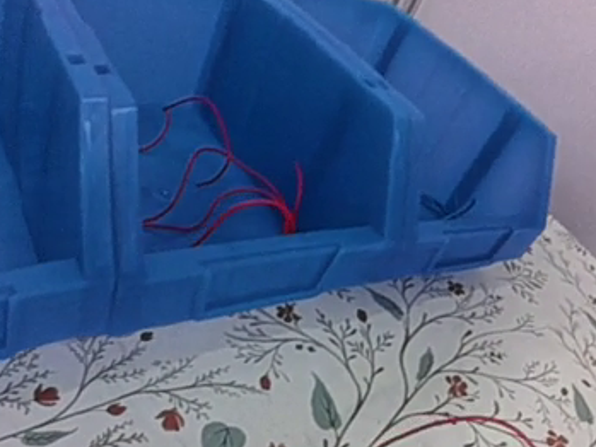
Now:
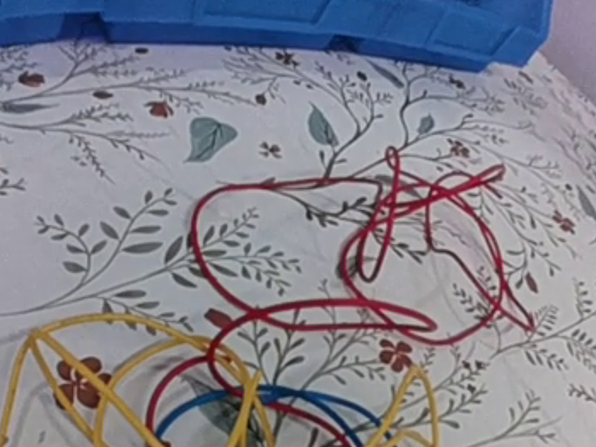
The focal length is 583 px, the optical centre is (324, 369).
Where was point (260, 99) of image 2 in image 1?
[264, 383]
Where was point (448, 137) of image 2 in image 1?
[446, 374]
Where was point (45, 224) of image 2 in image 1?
out of view
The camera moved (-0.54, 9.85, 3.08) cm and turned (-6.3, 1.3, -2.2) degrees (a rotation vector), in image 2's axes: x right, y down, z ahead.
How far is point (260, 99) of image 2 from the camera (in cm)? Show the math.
Match in image 1: (264, 383)
Lens distortion: too large to triangulate
Estimated depth ~ 24.7 cm
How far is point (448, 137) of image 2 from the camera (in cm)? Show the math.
Match in image 1: (446, 374)
Lens distortion: too large to triangulate
Estimated depth ~ 30.3 cm
